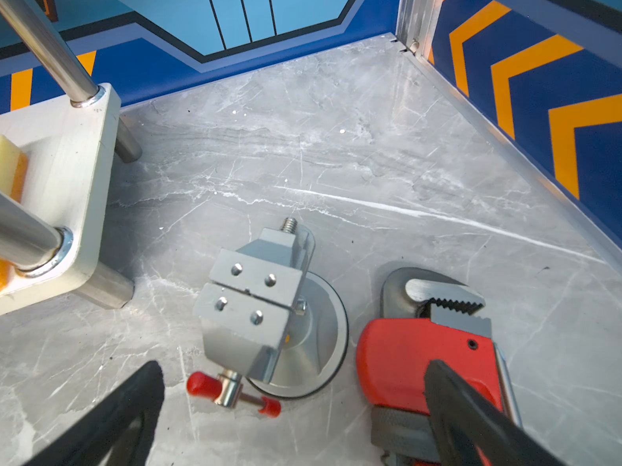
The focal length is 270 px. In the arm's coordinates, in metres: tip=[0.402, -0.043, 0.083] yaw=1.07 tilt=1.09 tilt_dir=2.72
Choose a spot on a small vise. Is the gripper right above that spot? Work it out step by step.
Small vise: at (251, 304)
Going straight down, the gripper lands at: (308, 391)
Error right in the picture ≈ -0.012 m
Error up in the picture ≈ 0.021 m
Picture right, in the arm's axes = (cos(yaw), sin(yaw)) = (cos(1.07), sin(1.07)) = (0.480, 0.877)
Picture up, in the arm's axes = (-sin(yaw), cos(yaw)) = (-0.877, 0.480)
Move = error right × picture right + error up × picture up = -0.012 × (0.480, 0.877) + 0.021 × (-0.877, 0.480) = (-0.024, 0.000) m
Target = tip + move = (0.402, -0.043) + (-0.024, 0.000) = (0.378, -0.043) m
Length of the move = √((-0.024)² + 0.000²) = 0.024 m
Lined up (within 0.02 m)? 0.024 ≥ 0.02, so no
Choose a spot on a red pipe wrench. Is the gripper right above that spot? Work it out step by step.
Red pipe wrench: at (407, 362)
Going straight down, the gripper lands at: (308, 391)
Error right in the picture ≈ 0.052 m
Error up in the picture ≈ 0.010 m
Picture right, in the arm's axes = (cos(yaw), sin(yaw)) = (cos(1.07), sin(1.07)) = (0.480, 0.877)
Picture up, in the arm's axes = (-sin(yaw), cos(yaw)) = (-0.877, 0.480)
Move = error right × picture right + error up × picture up = 0.052 × (0.480, 0.877) + 0.010 × (-0.877, 0.480) = (0.016, 0.050) m
Target = tip + move = (0.402, -0.043) + (0.016, 0.050) = (0.418, 0.007) m
Length of the move = √(0.016² + 0.050²) = 0.052 m
Lined up (within 0.02 m)? 0.052 ≥ 0.02, so no
